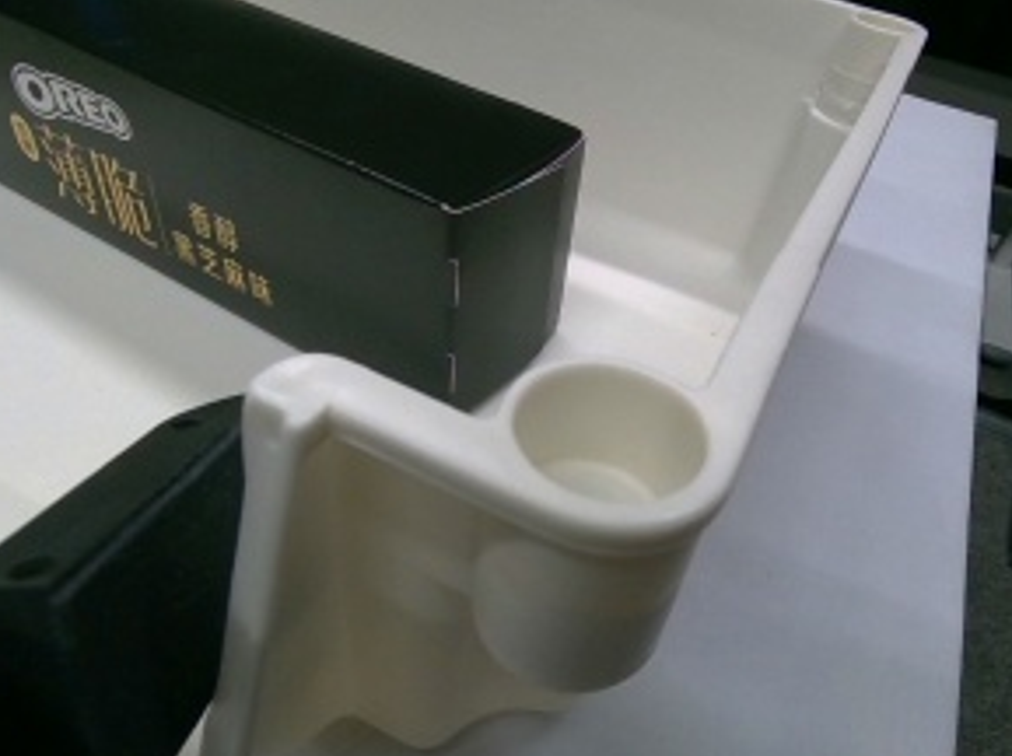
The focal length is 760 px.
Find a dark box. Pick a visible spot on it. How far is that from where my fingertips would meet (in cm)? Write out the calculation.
Where the fingertips would meet: pixel (643, 404), depth: about 11.2 cm
Dark box: pixel (341, 190), depth: about 14.2 cm
Ahead = object depth - fingertip depth = 14.2 - 11.2 = 3.0 cm
Right of the fingertips: about -5.4 cm
Down from the fingertips: about -3.8 cm
Total distance = sqrt(ahead^2 + right^2 + down^2) = sqrt(3.0^2 + (-5.4)^2 + (-3.8)^2) = 7.3 cm
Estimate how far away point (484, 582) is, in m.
0.068
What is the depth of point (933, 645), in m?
0.149
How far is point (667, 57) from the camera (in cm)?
22.0
